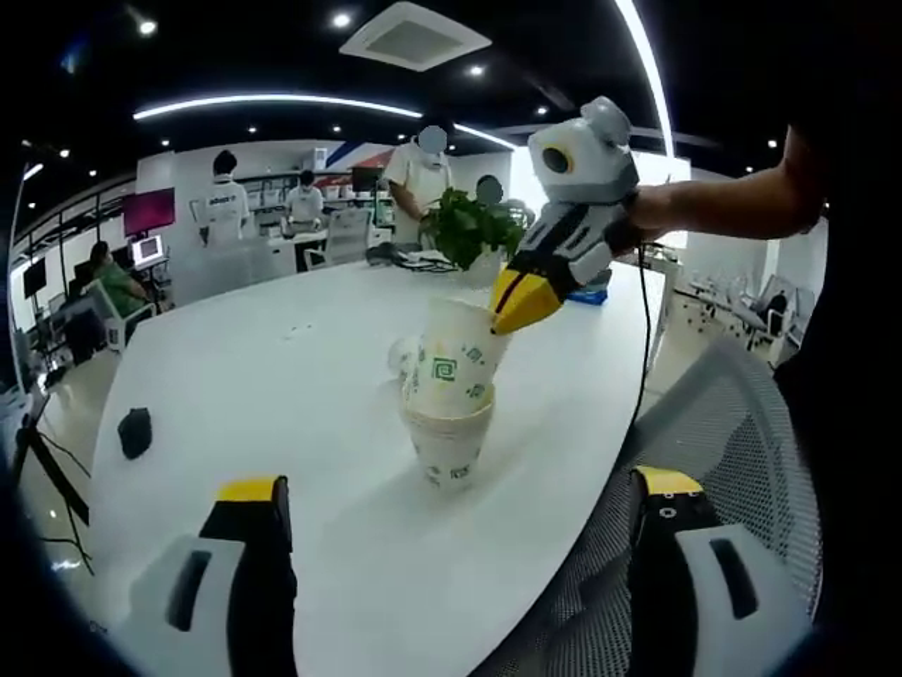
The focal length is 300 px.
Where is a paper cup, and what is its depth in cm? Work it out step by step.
Position in the image: (458, 356)
Opposite edges: (444, 417), (473, 305)
Span in the image = √((473 - 444)² + (417 - 305)²) = 116 px
True span ≈ 8.2 cm
Distance from the camera = focal length × true span / span in the image = 300 × 8.2 / 116 = 21.2 cm
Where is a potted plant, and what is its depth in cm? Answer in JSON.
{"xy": [474, 233], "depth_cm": 83.6}
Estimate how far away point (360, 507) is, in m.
0.227
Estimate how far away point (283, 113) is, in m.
3.149
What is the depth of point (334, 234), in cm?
224.0
